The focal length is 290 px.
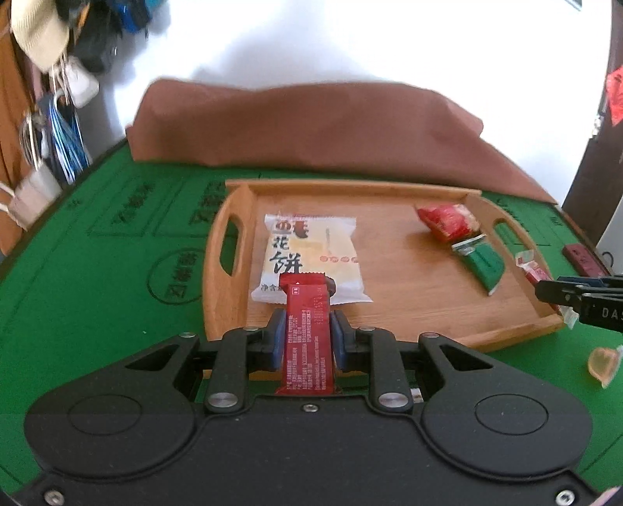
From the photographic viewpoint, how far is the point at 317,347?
13.2 centimetres

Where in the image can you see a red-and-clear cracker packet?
[534,271]

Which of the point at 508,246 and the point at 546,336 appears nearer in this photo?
the point at 546,336

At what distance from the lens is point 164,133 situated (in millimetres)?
410

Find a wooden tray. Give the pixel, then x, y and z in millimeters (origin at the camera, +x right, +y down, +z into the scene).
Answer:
(389, 288), at (74, 39, 260)

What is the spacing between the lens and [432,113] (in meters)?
0.498

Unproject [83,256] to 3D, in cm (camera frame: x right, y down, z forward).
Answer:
(-27.5, 1.2, 27.5)

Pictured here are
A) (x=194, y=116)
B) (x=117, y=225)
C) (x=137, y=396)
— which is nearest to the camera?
(x=137, y=396)

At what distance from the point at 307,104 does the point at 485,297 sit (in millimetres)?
380

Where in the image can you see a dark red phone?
[584, 259]

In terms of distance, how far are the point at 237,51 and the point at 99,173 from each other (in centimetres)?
56.6

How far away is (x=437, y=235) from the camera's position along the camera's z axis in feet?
0.989

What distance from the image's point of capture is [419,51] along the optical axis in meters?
0.714

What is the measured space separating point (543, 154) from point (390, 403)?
4.502 ft

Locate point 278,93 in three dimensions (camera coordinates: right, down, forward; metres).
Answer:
(-0.050, -0.248, 0.423)

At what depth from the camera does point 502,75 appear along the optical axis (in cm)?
72.4

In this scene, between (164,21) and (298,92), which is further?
(164,21)

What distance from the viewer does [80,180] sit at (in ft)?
1.350

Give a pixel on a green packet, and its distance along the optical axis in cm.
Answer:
(483, 261), 27.0 cm

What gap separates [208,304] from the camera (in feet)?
0.658

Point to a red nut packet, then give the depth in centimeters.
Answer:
(448, 222), 29.5 centimeters

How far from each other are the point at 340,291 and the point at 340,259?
34 mm

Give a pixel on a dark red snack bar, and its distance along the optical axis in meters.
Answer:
(308, 335), 0.138 meters
